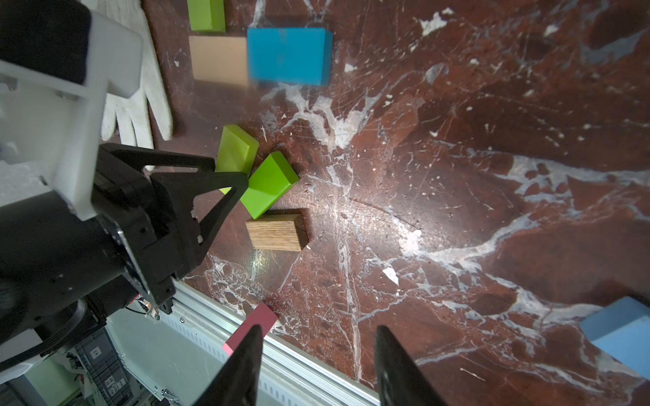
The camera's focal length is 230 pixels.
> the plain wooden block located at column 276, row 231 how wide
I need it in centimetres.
3.2 cm
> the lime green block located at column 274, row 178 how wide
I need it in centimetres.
3.0 cm
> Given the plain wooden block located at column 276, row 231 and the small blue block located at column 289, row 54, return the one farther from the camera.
The plain wooden block
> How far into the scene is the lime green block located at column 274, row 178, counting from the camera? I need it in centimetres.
19.1 cm
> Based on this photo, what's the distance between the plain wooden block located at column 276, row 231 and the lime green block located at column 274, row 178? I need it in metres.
0.049 m
